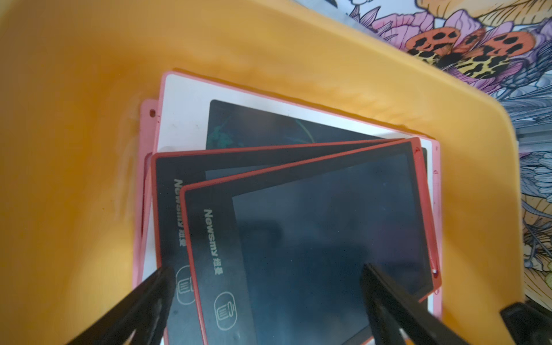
1. How far is it from the surface at (272, 26) over to the surface at (154, 42), in mm?
66 mm
2. I need the depth offset of the surface at (433, 212) relative to the surface at (154, 42), please. Use mm.
112 mm
3. How far away does the surface at (488, 174) sit from the point where this was shot, in mm?
196 mm
